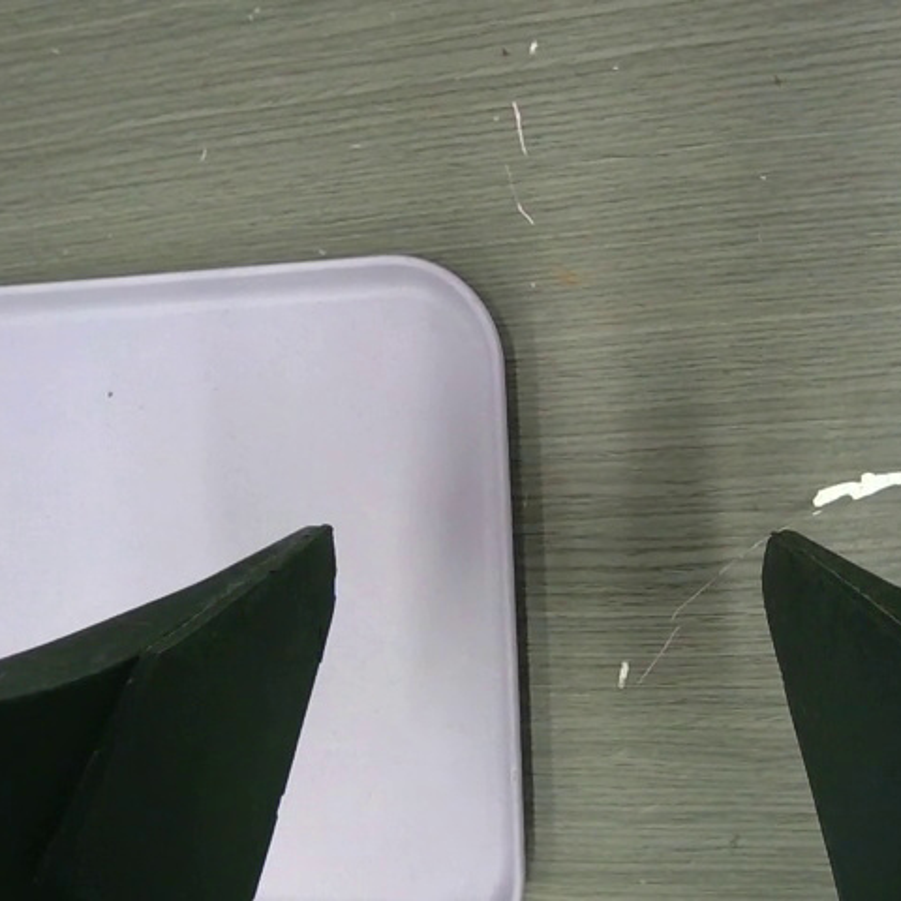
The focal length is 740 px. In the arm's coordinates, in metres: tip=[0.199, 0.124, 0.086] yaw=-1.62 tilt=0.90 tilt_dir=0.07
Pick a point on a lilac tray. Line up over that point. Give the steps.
Lilac tray: pixel (167, 421)
Where the gripper would land: (590, 521)
Offset right in the image ~ -0.139 m
Offset up in the image ~ 0.033 m
Image right, in the arm's axes = (cos(yaw), sin(yaw)) = (cos(-1.62), sin(-1.62)) = (-0.049, -0.999)
Image up, in the arm's axes = (-sin(yaw), cos(yaw)) = (0.999, -0.049)
Move = offset right * image right + offset up * image up = -0.139 * (-0.049, -0.999) + 0.033 * (0.999, -0.049) = (0.040, 0.137) m
New position = tip + move = (0.199, 0.124) + (0.040, 0.137) = (0.239, 0.261) m
Distance to move = sqrt(0.040**2 + 0.137**2) = 0.143 m
Lined up before the move (within 0.02 m)? 0.143 >= 0.02, so no
